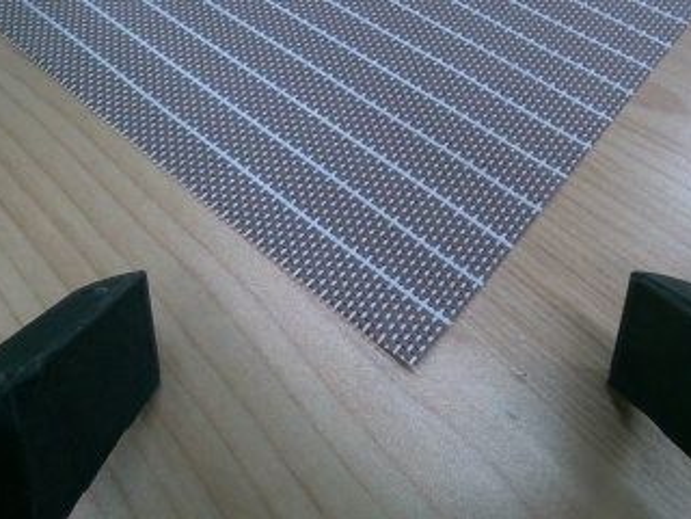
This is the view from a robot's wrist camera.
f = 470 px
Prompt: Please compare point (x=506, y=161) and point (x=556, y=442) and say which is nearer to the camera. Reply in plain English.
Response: Point (x=556, y=442) is nearer.

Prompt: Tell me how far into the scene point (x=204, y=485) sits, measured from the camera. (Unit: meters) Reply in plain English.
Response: 0.087 m or so.

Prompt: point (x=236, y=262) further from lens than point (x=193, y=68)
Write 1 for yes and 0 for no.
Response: 0

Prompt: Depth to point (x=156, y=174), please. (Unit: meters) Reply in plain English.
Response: That's 0.118 m.

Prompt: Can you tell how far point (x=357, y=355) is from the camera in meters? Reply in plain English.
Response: Somewhere near 0.098 m.

